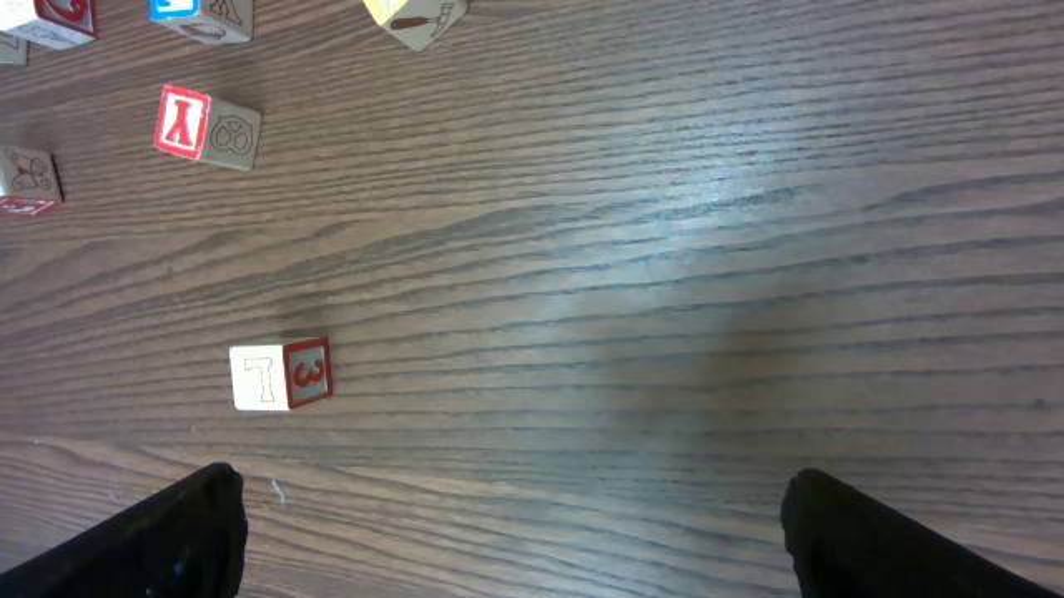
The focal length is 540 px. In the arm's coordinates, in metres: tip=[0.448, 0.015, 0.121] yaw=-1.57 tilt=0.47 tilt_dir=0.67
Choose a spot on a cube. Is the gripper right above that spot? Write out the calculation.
Cube: pixel (283, 372)
Spot straight below the gripper: (624, 364)
Offset right in the picture ≈ -0.143 m
Offset up in the picture ≈ -0.009 m
Picture right, in the arm's axes = (cos(yaw), sin(yaw)) = (cos(-1.57), sin(-1.57)) = (0.001, -1.000)
Picture up, in the arm's axes = (-sin(yaw), cos(yaw)) = (1.000, 0.001)
Move = offset right × picture right + offset up × picture up = -0.143 × (0.001, -1.000) + (-0.009) × (1.000, 0.001) = (-0.009, 0.143) m
Goal = tip + move = (0.448, 0.015) + (-0.009, 0.143) = (0.439, 0.158) m
Distance to move = √((-0.009)² + 0.143²) = 0.143 m
Lined up (within 0.02 m)? 0.143 ≥ 0.02, so no
